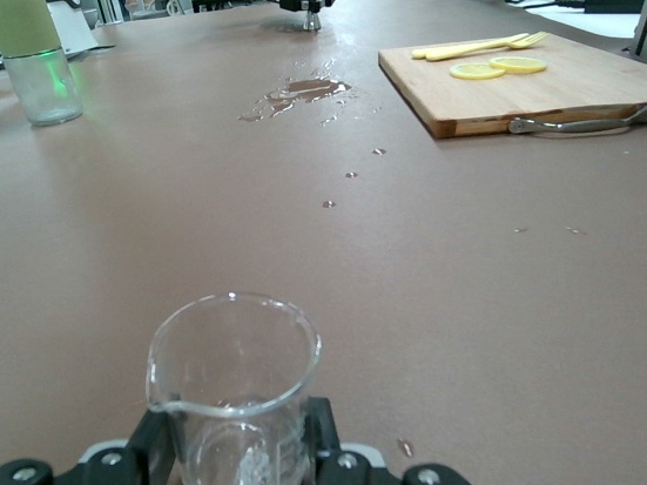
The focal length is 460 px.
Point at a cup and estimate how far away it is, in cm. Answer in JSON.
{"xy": [233, 359], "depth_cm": 17.8}
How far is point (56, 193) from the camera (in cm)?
39.1
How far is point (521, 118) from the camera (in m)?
0.384
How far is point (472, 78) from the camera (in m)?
0.481
